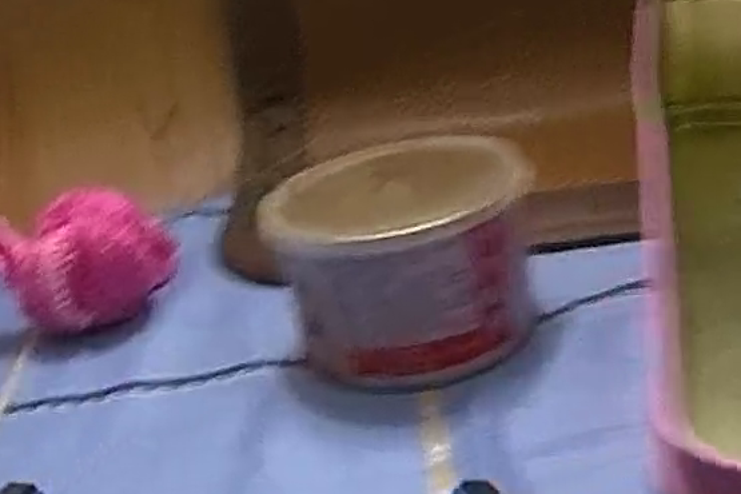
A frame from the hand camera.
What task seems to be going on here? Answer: It may be picking up or sorting items on the blue surface, but a single blurry photo doesn't make the task certain.
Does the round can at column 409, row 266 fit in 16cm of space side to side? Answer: yes
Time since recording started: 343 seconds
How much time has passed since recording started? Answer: 343 seconds have passed since recording started.
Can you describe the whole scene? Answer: A round tub with a pale lid and a red band near its base sits on a light blue surface crossed by dark lines. A bright pink, fuzzy-looking bundle lies to its left, and part of a pink-edged container with a greenish inside shows at the right. Behind them is a brown, wood-like background, and the picture is somewhat blurry.
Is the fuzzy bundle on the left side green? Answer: No, the fuzzy bundle on the left is bright pink.
